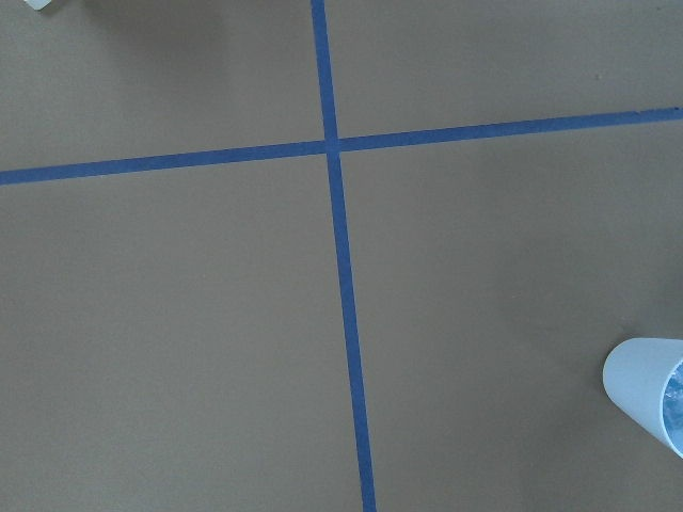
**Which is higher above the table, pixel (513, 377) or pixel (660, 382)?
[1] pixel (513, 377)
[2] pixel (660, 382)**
[2]

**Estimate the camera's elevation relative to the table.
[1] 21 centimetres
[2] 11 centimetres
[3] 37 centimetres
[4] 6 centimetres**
[3]

